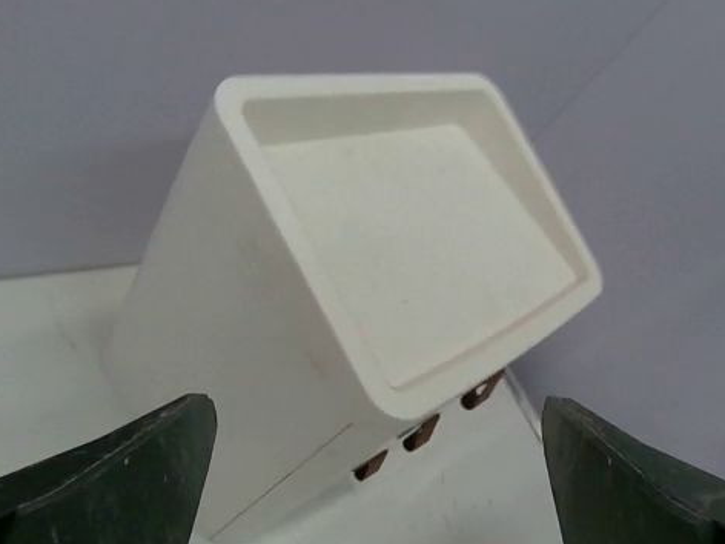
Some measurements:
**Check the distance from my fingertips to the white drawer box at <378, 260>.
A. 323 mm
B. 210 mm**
B

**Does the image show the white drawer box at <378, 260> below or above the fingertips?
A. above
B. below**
A

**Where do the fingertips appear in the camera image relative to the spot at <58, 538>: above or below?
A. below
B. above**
B

